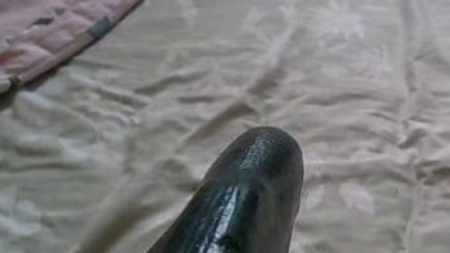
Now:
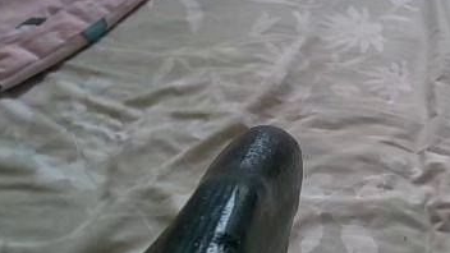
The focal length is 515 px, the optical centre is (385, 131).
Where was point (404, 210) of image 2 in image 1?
[393, 168]
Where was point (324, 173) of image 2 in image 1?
[320, 141]
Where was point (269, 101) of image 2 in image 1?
[266, 84]
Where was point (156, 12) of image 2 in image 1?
[153, 10]
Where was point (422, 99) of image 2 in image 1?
[402, 76]
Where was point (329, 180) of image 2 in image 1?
[325, 147]
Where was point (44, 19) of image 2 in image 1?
[51, 19]
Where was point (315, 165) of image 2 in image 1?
[311, 136]
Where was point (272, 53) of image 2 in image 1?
[265, 42]
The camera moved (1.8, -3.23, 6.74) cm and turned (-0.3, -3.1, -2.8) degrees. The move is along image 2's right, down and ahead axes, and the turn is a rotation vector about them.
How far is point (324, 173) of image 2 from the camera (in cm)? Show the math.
Same point in image 1: (320, 141)
Lens distortion: small
With the camera's turn undone = (320, 141) rotated by (0.3, 3.1, 2.8) degrees = (348, 136)
Parallax in y = 136 − 173 = -37 px
Pixels from centre = 136 − 131 = 5 px
Depth = (focal length × move down − pixels from centre × move ahead) / parallax = (515 × (-3.23) − 5 × 6.74) / (-37) = (-1663.45 − 33.7) / (-37) = -1697.15 / (-37) = 45.9 cm
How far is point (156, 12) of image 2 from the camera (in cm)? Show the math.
Same point in image 1: (153, 10)
Lens distortion: small
With the camera's turn undone = (153, 10) rotated by (0.3, 3.1, 2.8) degrees = (192, 0)
Parallax in x = 192 − 156 = 36 px
Pixels from centre = 192 − 385 = -193 px
Depth = (focal length × move right − pixels from centre × move ahead) / parallax = (515 × 1.8 − (-193) × 6.74) / 36 = (927 − (-1300.82)) / 36 = 2227.82 / 36 = 61.9 cm
